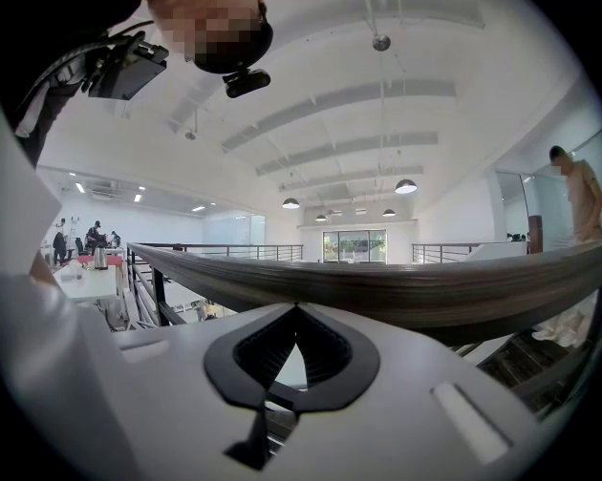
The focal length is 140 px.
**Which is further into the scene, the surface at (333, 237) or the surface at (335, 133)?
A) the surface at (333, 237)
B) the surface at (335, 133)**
A) the surface at (333, 237)

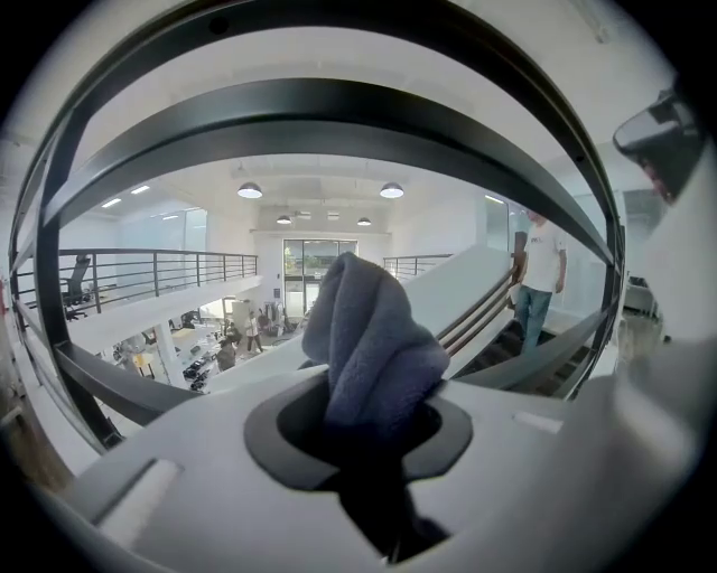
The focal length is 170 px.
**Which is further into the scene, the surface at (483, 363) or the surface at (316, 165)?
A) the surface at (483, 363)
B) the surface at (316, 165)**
B) the surface at (316, 165)

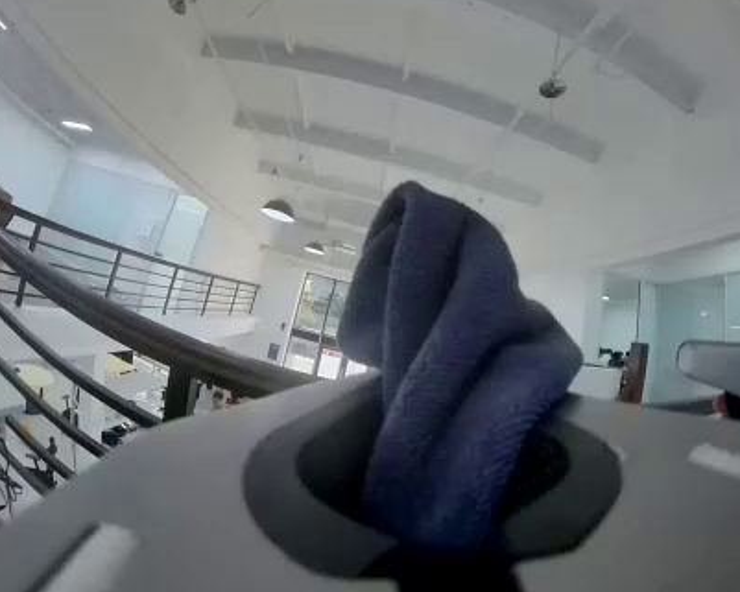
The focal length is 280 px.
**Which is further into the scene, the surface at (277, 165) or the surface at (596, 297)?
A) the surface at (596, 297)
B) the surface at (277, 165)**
B) the surface at (277, 165)

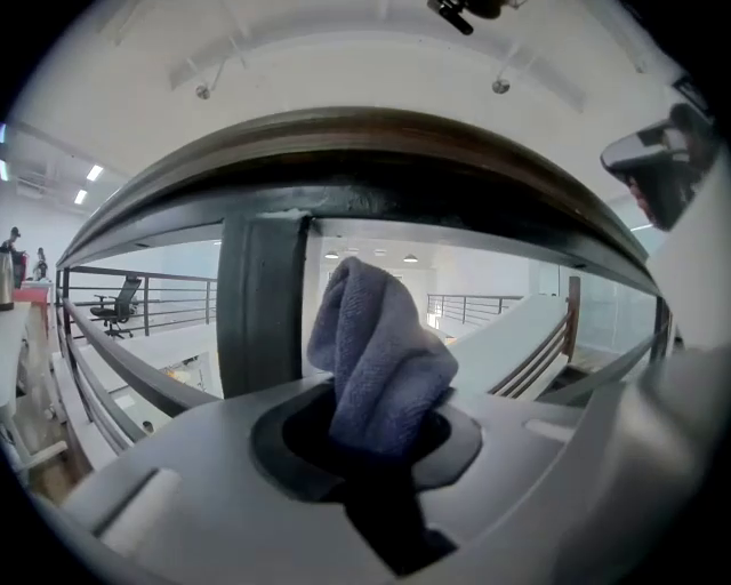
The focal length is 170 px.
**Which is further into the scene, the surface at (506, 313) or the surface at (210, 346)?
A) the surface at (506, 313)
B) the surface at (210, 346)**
B) the surface at (210, 346)

